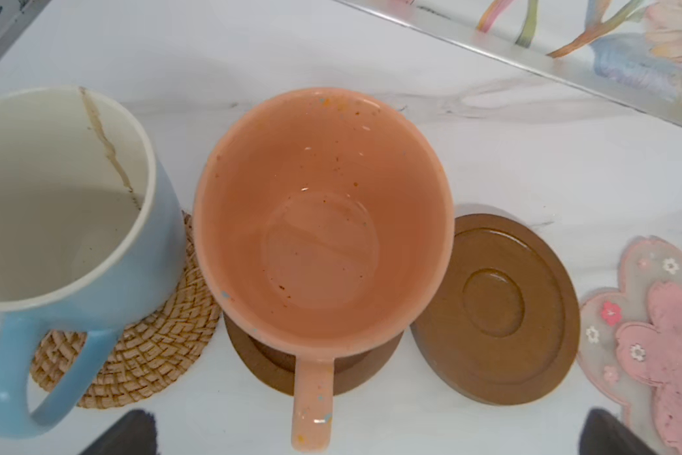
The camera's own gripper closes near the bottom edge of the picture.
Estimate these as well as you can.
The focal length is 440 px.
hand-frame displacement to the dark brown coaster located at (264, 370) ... left: 0.054 metres, then down: 0.102 metres, then forward: 0.112 metres
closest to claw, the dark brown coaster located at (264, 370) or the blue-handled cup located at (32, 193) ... the dark brown coaster
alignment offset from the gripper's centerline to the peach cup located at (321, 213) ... left: 0.026 metres, then down: 0.046 metres
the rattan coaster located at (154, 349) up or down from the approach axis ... down
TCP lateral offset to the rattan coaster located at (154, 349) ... left: 0.113 metres
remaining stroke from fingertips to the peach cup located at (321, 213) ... 0.174 metres
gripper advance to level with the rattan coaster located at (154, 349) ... 0.116 metres
